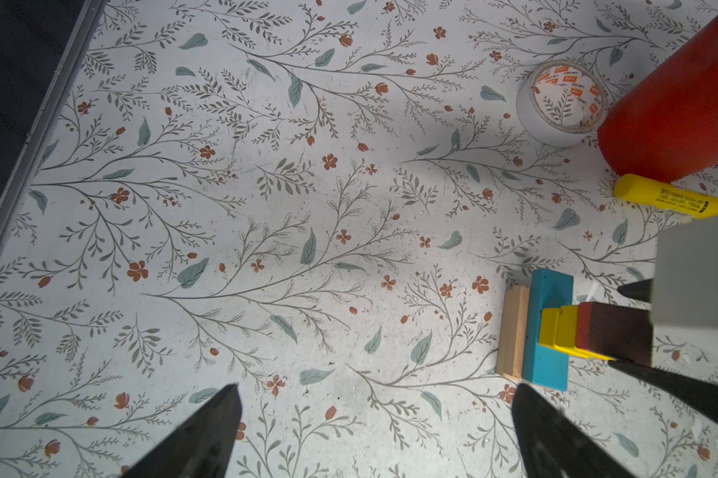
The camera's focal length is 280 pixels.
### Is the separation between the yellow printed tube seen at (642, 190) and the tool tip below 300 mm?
No.

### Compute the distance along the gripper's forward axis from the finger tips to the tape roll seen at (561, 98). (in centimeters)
Roughly 30.8 cm.

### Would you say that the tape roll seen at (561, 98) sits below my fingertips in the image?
No.

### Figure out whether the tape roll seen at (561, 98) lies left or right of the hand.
The tape roll seen at (561, 98)? right.

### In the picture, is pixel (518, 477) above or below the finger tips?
Pixel (518, 477) appears below the finger tips in the picture.

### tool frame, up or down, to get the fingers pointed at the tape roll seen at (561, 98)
It's up in the gripper's frame.

